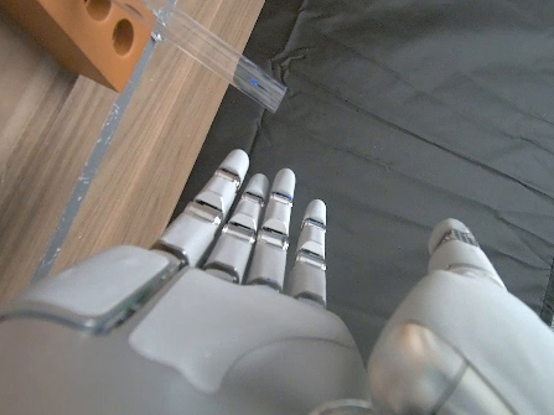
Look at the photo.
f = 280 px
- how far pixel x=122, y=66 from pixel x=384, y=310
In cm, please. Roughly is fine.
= 56
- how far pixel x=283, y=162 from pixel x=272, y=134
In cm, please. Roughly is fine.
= 6
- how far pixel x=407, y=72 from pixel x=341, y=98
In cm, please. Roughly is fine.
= 17
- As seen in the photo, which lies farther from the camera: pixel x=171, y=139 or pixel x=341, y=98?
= pixel x=341, y=98
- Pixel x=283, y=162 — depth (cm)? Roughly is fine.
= 55
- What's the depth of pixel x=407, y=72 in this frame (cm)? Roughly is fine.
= 60
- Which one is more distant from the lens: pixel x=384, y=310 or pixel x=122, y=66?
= pixel x=384, y=310
